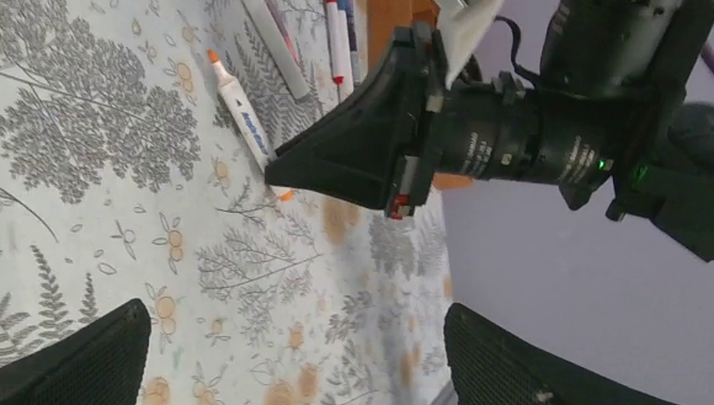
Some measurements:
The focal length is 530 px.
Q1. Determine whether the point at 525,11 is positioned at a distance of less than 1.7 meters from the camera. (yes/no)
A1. yes

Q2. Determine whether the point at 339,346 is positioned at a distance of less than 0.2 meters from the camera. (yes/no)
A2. no

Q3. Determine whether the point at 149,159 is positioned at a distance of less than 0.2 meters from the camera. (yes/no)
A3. no

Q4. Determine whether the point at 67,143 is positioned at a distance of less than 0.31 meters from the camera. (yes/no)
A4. yes

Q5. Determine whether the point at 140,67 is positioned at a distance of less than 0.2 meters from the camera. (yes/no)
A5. no

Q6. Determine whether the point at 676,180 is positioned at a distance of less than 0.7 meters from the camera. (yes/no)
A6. yes

